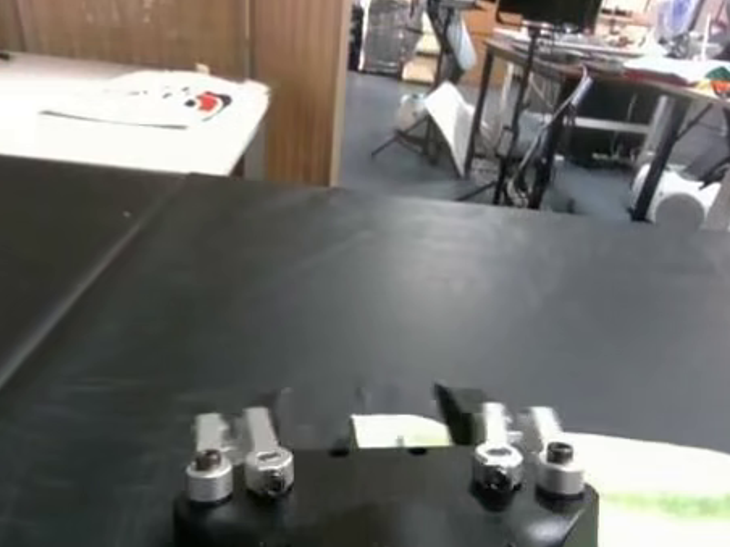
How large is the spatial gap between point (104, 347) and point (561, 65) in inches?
89.37

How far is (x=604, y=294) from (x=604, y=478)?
22.4 centimetres

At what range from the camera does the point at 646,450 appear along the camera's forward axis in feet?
0.810

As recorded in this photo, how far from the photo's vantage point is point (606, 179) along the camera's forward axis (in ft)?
11.346

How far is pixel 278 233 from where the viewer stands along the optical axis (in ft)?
1.464

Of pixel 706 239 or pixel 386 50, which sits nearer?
pixel 706 239

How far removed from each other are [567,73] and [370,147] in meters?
1.645

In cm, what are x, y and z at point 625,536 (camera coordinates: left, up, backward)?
(-10.3, -10.4, -21.2)

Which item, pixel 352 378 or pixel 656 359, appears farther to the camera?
pixel 656 359

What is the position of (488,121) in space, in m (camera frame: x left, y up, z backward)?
(-0.791, 0.975, -3.436)

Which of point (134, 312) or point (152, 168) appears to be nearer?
point (134, 312)

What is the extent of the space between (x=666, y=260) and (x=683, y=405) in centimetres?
21.4

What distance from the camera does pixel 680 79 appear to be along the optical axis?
165.7cm

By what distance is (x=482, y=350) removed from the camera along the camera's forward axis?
0.339 metres

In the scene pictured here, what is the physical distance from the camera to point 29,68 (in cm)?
89.1

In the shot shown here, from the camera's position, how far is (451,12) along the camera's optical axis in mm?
3216

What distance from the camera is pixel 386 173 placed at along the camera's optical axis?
3.121 m

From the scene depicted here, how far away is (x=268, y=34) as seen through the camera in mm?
1147

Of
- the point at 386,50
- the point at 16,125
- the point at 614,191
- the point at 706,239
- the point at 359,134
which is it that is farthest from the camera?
the point at 386,50

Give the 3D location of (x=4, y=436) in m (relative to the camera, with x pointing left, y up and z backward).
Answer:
(0.163, -0.074, -0.232)

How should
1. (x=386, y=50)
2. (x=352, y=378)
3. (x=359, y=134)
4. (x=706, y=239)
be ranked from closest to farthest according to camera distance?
(x=352, y=378) → (x=706, y=239) → (x=359, y=134) → (x=386, y=50)

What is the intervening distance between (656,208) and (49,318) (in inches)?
116.45

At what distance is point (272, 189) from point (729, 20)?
9.183ft
